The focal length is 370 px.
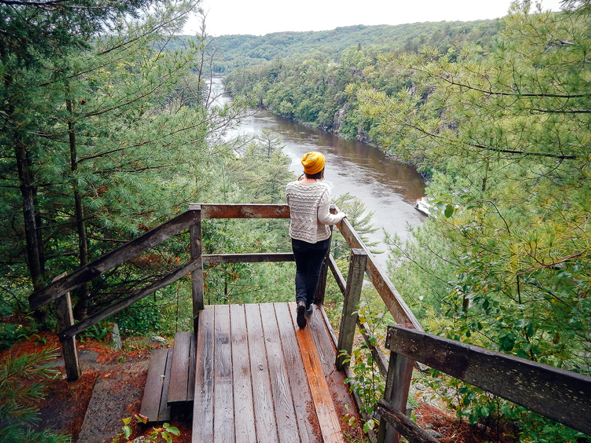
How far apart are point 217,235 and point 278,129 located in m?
45.6

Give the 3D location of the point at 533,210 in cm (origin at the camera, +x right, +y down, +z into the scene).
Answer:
(316, -15, 479)

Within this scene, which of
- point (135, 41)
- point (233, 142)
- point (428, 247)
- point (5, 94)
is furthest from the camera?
point (428, 247)

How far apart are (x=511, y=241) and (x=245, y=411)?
8.02 ft

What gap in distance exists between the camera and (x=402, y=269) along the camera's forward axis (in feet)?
54.2

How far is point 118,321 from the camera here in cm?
521

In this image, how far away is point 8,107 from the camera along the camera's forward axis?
3.05m

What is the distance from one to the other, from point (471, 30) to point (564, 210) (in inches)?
2751

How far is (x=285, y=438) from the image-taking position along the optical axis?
225cm

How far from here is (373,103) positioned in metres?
4.68

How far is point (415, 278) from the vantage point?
49.0 ft

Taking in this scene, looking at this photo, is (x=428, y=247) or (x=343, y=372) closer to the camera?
(x=343, y=372)

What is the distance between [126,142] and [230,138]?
9.18 ft

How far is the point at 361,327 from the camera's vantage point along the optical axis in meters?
2.36

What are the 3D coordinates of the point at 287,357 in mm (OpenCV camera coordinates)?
(-64, 1084, 2921)

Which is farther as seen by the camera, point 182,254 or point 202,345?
point 182,254

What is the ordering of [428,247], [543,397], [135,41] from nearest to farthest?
[543,397] → [135,41] → [428,247]

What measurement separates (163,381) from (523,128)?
4.12 m

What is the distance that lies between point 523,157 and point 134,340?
198 inches

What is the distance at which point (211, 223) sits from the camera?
6876mm

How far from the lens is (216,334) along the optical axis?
125 inches

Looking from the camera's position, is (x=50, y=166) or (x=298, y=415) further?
(x=50, y=166)

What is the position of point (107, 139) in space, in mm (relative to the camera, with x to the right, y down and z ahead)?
(-2035, -889, 4037)
